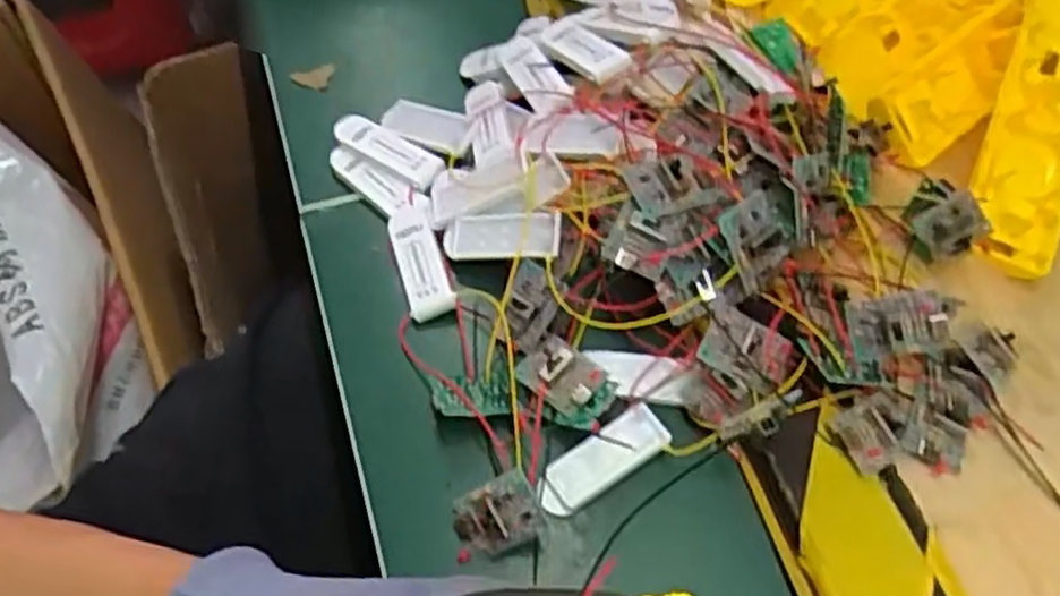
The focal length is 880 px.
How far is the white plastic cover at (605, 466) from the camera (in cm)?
36.0
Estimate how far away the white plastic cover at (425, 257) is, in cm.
40.4
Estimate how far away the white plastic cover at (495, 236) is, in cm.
39.5
